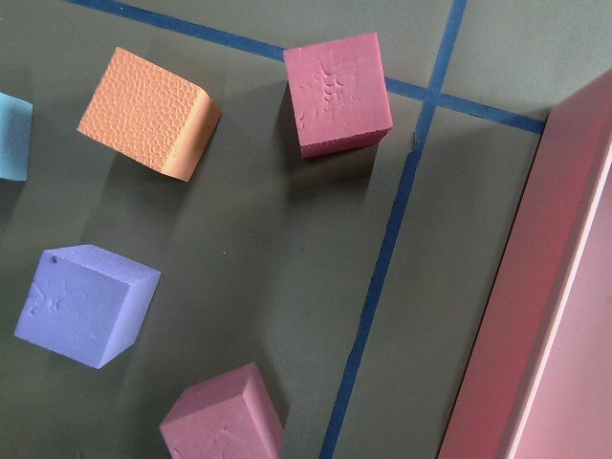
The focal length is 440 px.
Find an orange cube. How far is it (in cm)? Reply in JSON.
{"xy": [147, 114], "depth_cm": 27.7}
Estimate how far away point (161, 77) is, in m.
0.277
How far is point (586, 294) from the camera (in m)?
0.332
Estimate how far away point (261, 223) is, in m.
0.337
